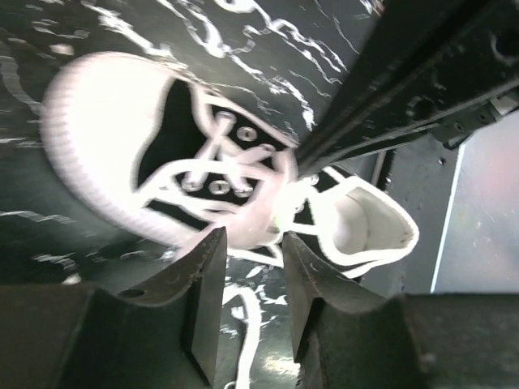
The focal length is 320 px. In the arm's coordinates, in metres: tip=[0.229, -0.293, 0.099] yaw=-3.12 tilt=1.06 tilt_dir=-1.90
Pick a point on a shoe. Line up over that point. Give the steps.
Shoe: at (163, 156)
Going straight down, the gripper lands at: (230, 236)
Offset right in the picture ≈ -0.034 m
Offset up in the picture ≈ 0.044 m
Picture right, in the arm's axes = (cos(yaw), sin(yaw)) = (cos(-3.12), sin(-3.12)) = (-1.000, -0.022)
Picture up, in the arm's axes = (-sin(yaw), cos(yaw)) = (0.022, -1.000)
Move = offset right * picture right + offset up * picture up = -0.034 * (-1.000, -0.022) + 0.044 * (0.022, -1.000) = (0.035, -0.043) m
Goal = tip + move = (0.229, -0.293) + (0.035, -0.043) = (0.264, -0.336) m
Distance to move = sqrt(0.035^2 + (-0.043)^2) = 0.055 m
Lined up before moving (within 0.02 m)? 0.055 >= 0.02, so no
